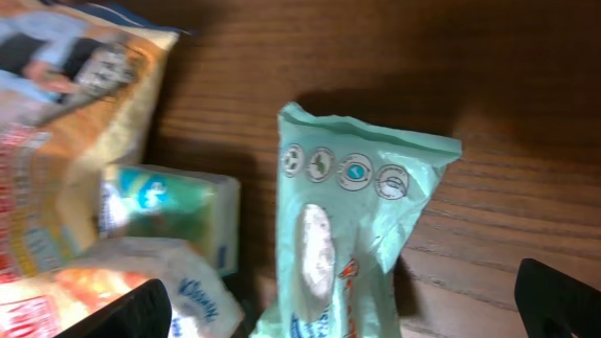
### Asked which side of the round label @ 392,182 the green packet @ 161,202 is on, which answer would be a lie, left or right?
Right

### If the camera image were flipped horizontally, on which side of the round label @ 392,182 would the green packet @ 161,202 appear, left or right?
Right

